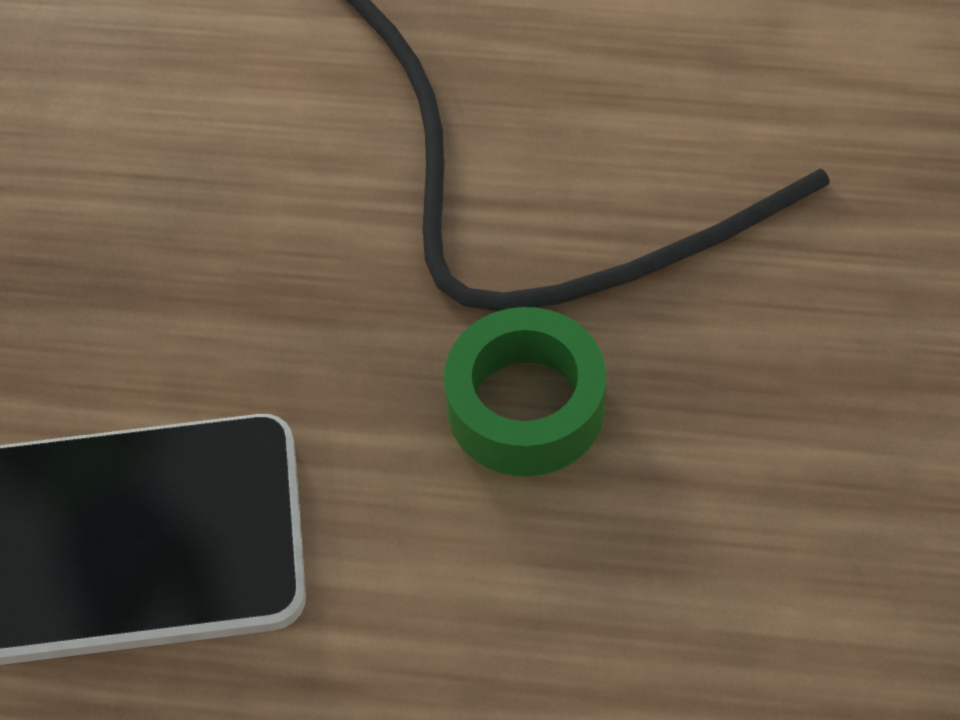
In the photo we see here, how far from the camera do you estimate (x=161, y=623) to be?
509 millimetres

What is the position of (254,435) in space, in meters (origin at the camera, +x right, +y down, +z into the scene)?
(-0.068, 0.023, 0.540)

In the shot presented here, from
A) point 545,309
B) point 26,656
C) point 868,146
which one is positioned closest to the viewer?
point 26,656

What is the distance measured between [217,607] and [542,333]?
0.417 ft

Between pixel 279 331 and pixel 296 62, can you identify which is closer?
pixel 279 331

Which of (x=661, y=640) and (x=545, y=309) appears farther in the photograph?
(x=545, y=309)

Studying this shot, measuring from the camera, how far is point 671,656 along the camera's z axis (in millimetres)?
506

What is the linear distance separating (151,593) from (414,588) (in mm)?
76

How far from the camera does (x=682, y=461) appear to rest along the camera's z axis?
0.54m

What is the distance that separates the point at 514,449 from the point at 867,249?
14.1cm

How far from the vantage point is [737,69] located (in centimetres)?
62.0

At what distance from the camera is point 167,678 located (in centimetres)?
50.9

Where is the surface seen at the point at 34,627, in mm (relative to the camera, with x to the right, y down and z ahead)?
(-127, 76, 509)

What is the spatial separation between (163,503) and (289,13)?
203 millimetres

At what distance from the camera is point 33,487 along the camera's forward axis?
21.01 inches

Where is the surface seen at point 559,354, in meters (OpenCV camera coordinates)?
(0.024, -0.002, 0.548)

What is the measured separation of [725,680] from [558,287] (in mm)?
138

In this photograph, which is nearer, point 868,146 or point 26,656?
point 26,656

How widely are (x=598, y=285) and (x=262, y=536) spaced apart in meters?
0.14

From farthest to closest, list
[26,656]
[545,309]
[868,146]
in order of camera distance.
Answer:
[868,146] > [545,309] > [26,656]

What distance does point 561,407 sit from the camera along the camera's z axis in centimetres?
55.1

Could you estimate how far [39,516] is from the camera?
0.53 m

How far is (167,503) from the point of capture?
0.53 metres
